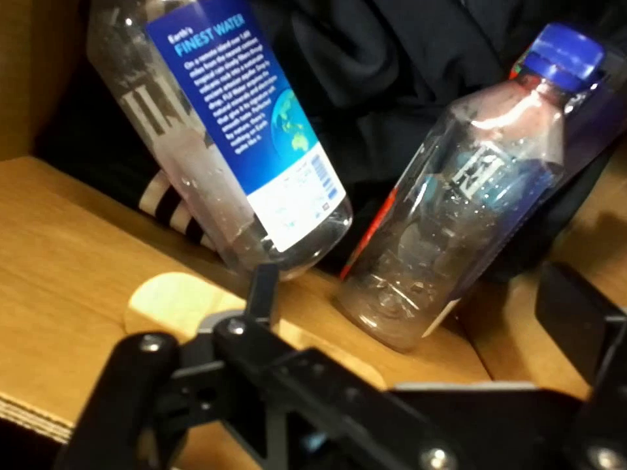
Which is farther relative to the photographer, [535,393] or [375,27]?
[375,27]

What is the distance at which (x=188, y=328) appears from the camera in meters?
0.190

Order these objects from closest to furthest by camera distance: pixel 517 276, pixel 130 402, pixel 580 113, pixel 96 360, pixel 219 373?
pixel 130 402 → pixel 219 373 → pixel 96 360 → pixel 580 113 → pixel 517 276

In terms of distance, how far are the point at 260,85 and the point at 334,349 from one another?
0.122 m

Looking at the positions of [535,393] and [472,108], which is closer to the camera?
[535,393]

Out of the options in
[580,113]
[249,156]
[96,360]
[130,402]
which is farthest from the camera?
[580,113]

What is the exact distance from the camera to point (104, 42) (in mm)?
208

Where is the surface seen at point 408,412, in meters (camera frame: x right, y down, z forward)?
(0.016, 0.029, 0.079)

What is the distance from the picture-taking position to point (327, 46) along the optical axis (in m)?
0.241

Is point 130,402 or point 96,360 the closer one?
point 130,402

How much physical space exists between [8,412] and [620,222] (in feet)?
1.015

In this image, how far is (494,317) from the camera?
13.27 inches

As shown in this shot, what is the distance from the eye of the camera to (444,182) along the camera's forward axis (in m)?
0.248

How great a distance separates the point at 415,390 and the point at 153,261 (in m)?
0.180

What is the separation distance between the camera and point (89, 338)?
6.78 inches

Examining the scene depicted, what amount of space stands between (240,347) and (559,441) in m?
0.065

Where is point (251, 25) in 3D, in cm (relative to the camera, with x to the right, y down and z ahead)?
(-2.8, -9.4, 21.5)

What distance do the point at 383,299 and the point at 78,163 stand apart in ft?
0.654

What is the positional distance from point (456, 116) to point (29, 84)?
22.4 cm

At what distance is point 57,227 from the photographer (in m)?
0.230

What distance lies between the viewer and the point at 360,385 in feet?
0.291

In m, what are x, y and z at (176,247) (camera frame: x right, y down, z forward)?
(-0.077, 0.007, 0.272)

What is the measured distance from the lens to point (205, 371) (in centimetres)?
11.0
